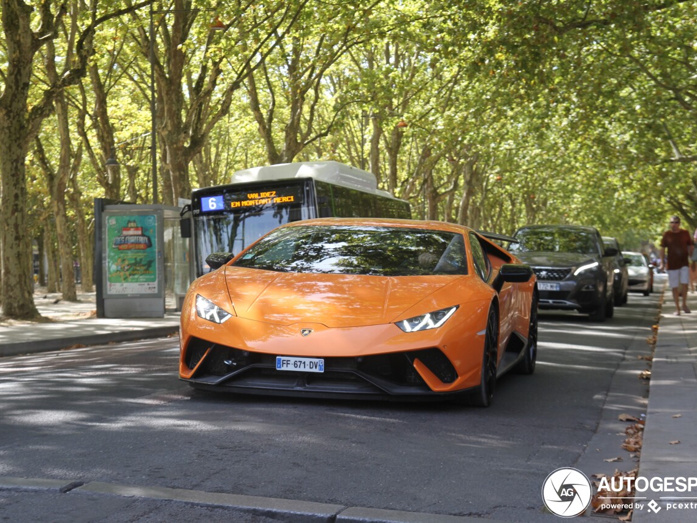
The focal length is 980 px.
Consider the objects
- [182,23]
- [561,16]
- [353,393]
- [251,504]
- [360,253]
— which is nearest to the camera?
[251,504]

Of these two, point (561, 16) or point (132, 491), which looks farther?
point (561, 16)

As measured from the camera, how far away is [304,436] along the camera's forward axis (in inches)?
220

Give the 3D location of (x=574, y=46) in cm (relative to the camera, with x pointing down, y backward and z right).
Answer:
(-452, -2058, 476)

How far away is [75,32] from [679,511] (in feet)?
69.7

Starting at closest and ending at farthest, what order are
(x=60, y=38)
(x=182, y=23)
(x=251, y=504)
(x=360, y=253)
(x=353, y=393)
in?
1. (x=251, y=504)
2. (x=353, y=393)
3. (x=360, y=253)
4. (x=182, y=23)
5. (x=60, y=38)

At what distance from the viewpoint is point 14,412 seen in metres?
6.37

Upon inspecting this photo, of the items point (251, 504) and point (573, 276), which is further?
point (573, 276)

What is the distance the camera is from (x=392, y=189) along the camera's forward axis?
34.6 metres

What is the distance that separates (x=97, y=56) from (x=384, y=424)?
16.3m

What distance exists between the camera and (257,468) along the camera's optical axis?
15.7 feet

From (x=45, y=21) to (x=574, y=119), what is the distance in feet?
53.8

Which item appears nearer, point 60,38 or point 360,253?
point 360,253

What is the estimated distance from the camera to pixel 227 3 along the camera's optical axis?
66.6 ft

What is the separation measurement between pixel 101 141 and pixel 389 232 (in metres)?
21.6

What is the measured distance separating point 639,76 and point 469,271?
77.0 feet

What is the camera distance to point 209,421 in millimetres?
5974

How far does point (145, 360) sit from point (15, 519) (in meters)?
6.16

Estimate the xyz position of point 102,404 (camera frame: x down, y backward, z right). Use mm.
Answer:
(987, -6702, -1696)

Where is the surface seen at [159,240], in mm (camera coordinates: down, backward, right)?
(-445, -20813, -4033)

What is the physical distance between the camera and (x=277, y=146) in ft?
156

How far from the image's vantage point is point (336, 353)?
6261mm

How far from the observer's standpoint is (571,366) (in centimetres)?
1025
